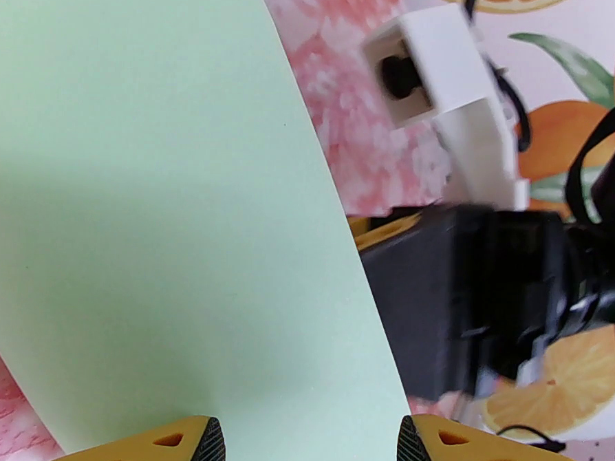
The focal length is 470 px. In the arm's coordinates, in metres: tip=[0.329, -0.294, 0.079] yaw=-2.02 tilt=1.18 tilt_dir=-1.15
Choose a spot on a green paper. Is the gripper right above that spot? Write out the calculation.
Green paper: at (128, 181)
Where the gripper would land: (244, 417)
Gap right in the picture ≈ -0.033 m
Gap up in the picture ≈ 0.046 m
Picture right, in the arm's axes = (cos(yaw), sin(yaw)) = (cos(-2.02), sin(-2.02)) = (-0.434, -0.901)
Picture up, in the arm's axes = (-sin(yaw), cos(yaw)) = (0.901, -0.434)
Move = gap right * picture right + gap up * picture up = -0.033 * (-0.434, -0.901) + 0.046 * (0.901, -0.434) = (0.056, 0.010) m
Goal = tip + move = (0.329, -0.294) + (0.056, 0.010) = (0.385, -0.284) m
Distance to move = sqrt(0.056^2 + 0.010^2) = 0.057 m
Lined up (within 0.02 m)? 0.057 >= 0.02, so no
